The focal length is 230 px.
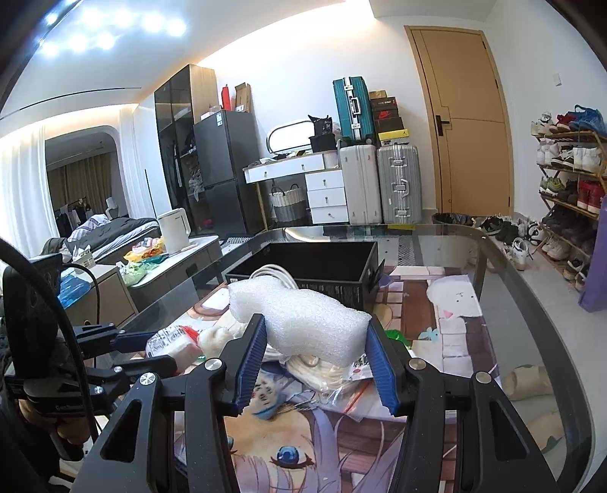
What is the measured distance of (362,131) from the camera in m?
1.886

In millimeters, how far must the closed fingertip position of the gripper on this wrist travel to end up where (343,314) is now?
25

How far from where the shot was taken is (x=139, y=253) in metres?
1.184

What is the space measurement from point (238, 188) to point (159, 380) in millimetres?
2657

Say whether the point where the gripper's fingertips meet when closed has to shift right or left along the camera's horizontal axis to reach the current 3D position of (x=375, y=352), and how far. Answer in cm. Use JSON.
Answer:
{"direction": "right", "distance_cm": 2.5}

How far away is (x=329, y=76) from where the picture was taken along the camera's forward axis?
1975 millimetres

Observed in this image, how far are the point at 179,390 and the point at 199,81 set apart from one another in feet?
11.828

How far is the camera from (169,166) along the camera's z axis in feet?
9.024

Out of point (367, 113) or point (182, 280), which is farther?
point (367, 113)

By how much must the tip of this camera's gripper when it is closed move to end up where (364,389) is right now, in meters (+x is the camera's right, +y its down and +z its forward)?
(0.048, 0.087, 0.071)

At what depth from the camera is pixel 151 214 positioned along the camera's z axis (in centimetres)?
314.3

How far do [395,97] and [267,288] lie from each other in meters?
2.571

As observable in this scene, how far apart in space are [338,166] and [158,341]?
2197mm

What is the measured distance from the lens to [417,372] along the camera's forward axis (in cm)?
6.9

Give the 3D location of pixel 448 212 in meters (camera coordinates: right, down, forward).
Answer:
(1.463, -0.554, 2.202)

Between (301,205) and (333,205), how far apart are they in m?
0.427

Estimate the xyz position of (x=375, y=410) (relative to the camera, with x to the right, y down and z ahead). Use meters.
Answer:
(0.056, 0.134, 0.177)

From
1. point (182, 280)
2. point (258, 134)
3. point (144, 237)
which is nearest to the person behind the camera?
point (182, 280)

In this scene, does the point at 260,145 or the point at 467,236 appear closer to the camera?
the point at 467,236

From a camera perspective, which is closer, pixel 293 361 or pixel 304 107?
pixel 293 361

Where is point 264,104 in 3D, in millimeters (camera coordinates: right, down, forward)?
(-615, -1955, 2355)

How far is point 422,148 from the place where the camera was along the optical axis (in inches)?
78.81

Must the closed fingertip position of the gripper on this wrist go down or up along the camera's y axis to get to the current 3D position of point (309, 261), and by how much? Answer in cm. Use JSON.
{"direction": "up", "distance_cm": 3.9}

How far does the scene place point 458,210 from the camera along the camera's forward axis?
2142 millimetres

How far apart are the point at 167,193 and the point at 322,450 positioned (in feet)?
12.303

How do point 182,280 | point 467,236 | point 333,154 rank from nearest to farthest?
point 467,236 → point 182,280 → point 333,154

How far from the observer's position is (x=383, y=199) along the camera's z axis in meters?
2.035
